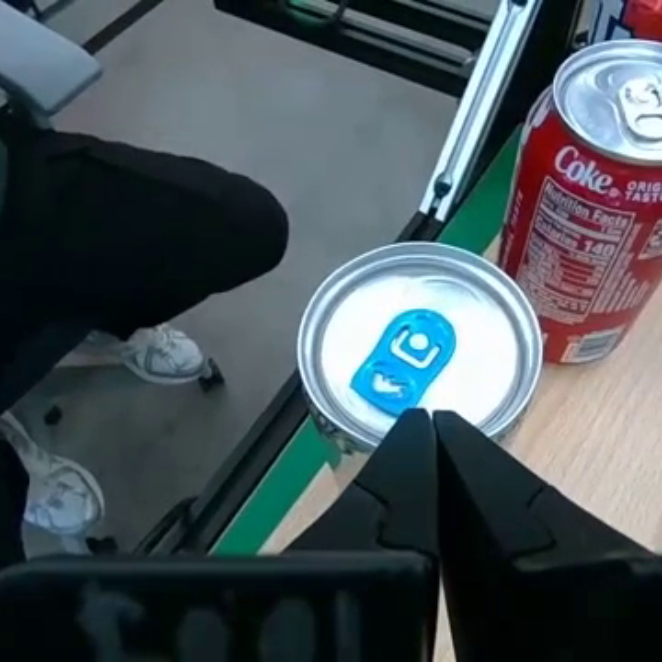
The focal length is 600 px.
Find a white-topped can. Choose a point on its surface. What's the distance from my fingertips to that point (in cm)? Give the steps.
Where the fingertips would meet: at (433, 437), depth ≈ 10.9 cm
White-topped can: at (418, 331), depth ≈ 13.4 cm
Forward = object depth − fingertip depth = 13.4 − 10.9 = 2.5 cm
Right of the fingertips ≈ -0.1 cm
Down from the fingertips ≈ -1.9 cm
Straight-line distance = √(forward² + right² + down²) = √(2.5² + (-0.1)² + (-1.9)²) = 3.1 cm
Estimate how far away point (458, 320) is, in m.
0.14
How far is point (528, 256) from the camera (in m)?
0.21
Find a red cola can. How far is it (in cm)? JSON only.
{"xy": [635, 113], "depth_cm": 17.1}
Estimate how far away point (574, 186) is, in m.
0.18
